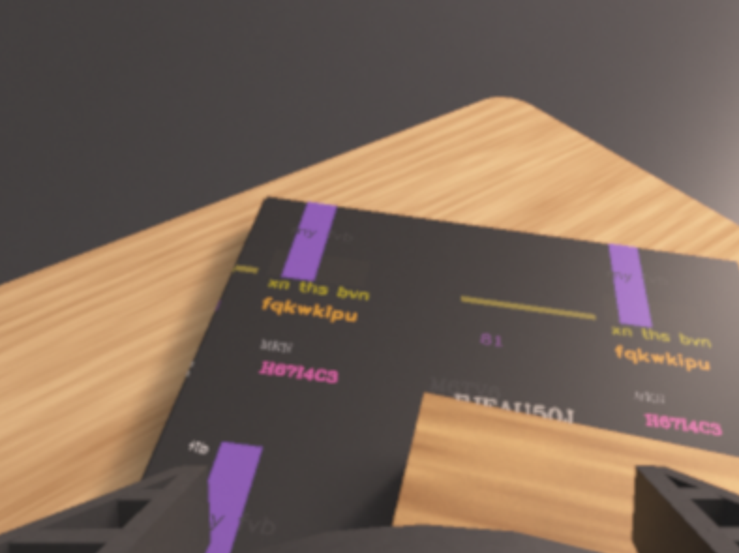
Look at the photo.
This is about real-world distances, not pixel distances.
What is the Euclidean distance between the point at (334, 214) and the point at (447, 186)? The point at (447, 186) lies at a distance from the point at (334, 214) of about 1.9 inches.
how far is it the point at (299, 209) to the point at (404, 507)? distance from the point at (299, 209) to the point at (404, 507) is roughly 4.4 inches
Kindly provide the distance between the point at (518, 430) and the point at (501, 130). As the crow flies, the point at (518, 430) to the point at (501, 130) is 6.4 inches.
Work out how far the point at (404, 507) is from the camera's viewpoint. The z-distance from the camera to the point at (404, 507) is 4.9 inches.
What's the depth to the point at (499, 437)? From the lens, the point at (499, 437) is about 5.3 inches away.
